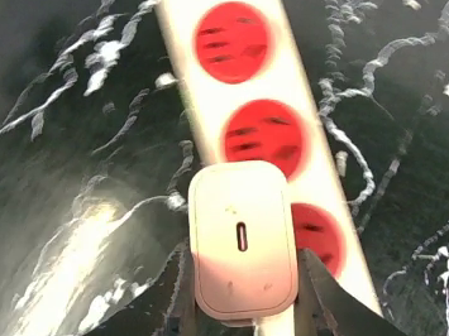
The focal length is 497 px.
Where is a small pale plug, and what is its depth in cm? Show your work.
Location: (244, 219)
Opposite edges: (235, 162), (250, 319)
Span in pixels = sqrt((250 - 235)**2 + (319 - 162)**2) = 158 px
Physical span ~ 4.1 cm
Depth = focal length * physical span / span in pixels = 497 * 4.1 / 158 = 12.9 cm
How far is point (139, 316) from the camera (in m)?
0.092
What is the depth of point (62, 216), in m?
0.223
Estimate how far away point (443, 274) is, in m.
0.223
